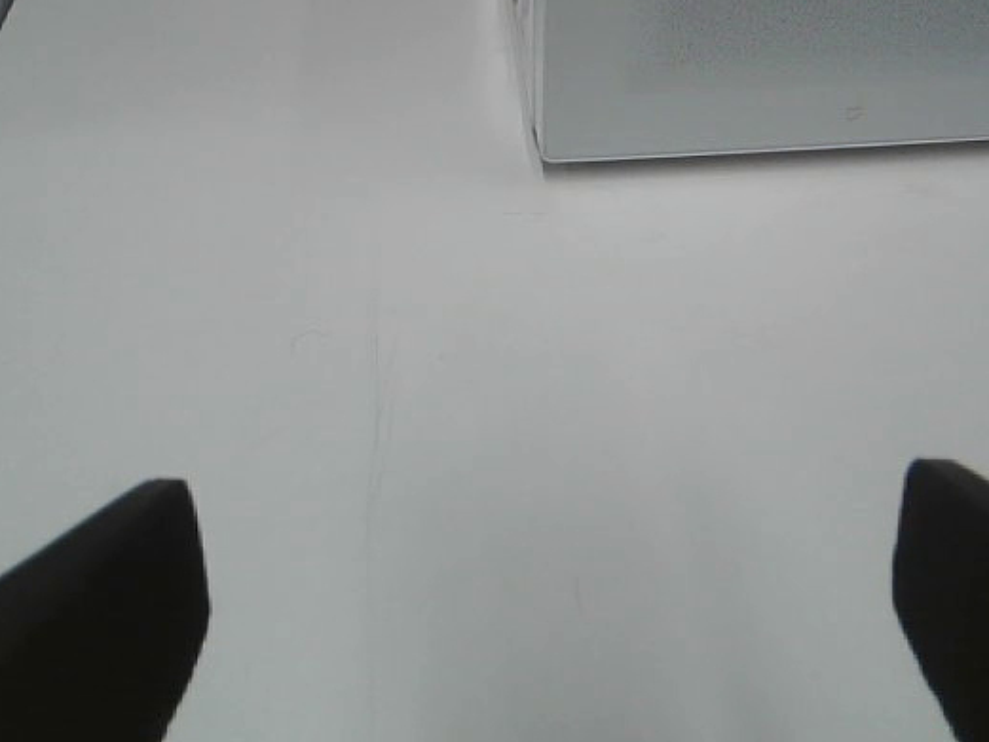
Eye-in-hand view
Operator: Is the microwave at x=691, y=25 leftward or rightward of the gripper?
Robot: right
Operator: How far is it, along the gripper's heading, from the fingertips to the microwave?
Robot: 37.5 cm
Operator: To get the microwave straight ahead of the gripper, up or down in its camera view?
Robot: up
